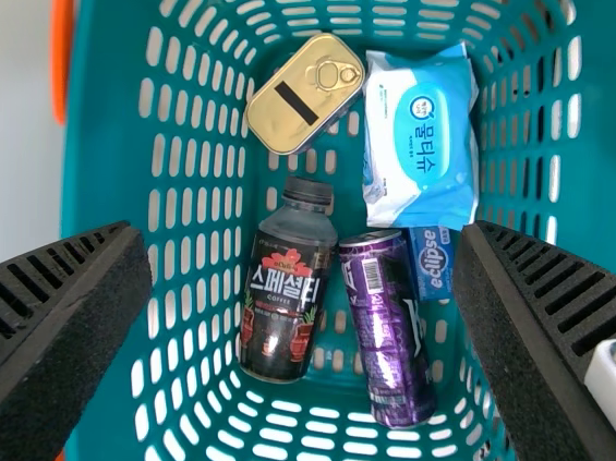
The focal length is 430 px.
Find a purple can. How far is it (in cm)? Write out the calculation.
Pixel: (386, 327)
Endpoints: (370, 232), (405, 427)
Apparent size = √((405 - 370)² + (427 - 232)²) = 198 px
Actual size ≈ 15.5 cm
Depth = focal length · actual size / apparent size = 430 · 15.5 / 198 = 33.7 cm
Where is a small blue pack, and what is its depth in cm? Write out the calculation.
Pixel: (430, 262)
Endpoints: (431, 227), (431, 300)
Apparent size = 300 - 227 = 73 px
Actual size ≈ 6.3 cm
Depth = focal length · actual size / apparent size = 430 · 6.3 / 73 = 37.1 cm
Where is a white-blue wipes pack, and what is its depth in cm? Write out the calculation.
Pixel: (421, 137)
Endpoints: (420, 60), (420, 227)
Apparent size = 227 - 60 = 167 px
Actual size ≈ 13.5 cm
Depth = focal length · actual size / apparent size = 430 · 13.5 / 167 = 34.8 cm
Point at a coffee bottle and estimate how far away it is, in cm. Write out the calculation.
Pixel: (282, 294)
Endpoints: (263, 379), (310, 179)
Apparent size = √((310 - 263)² + (379 - 179)²) = 205 px
Actual size ≈ 16.3 cm
Depth = focal length · actual size / apparent size = 430 · 16.3 / 205 = 34.2 cm
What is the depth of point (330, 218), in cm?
38.9
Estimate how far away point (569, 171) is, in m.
0.216
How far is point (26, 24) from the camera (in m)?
0.273
